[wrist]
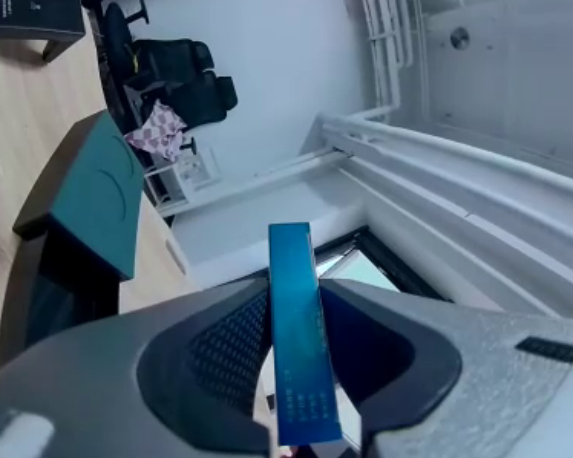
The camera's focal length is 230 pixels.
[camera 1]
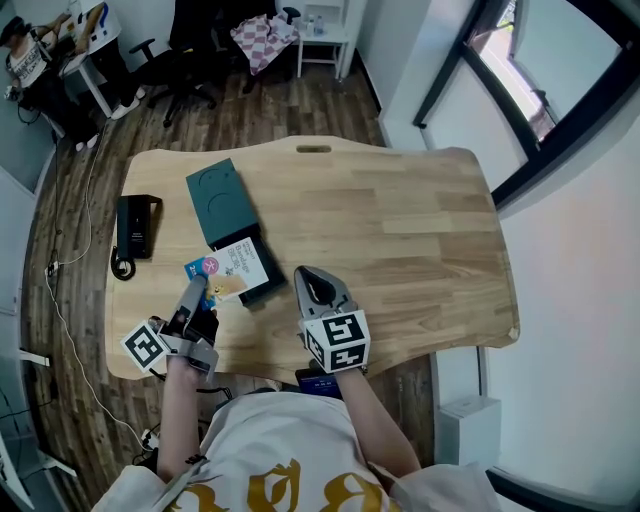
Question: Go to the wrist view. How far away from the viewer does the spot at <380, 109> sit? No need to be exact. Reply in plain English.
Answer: The camera depth at the spot at <380, 109> is 2.1 m.

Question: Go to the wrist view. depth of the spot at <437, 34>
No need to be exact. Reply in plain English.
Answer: Looking through the camera, the spot at <437, 34> is about 1.6 m away.

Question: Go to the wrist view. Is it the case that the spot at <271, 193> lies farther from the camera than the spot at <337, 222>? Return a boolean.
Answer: True

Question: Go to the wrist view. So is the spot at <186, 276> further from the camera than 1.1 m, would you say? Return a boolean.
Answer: False

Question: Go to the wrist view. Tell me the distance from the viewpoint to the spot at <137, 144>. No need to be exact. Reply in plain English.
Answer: The spot at <137, 144> sits 1.5 m from the camera.

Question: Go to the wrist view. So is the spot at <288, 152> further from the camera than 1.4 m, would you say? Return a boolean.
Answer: True

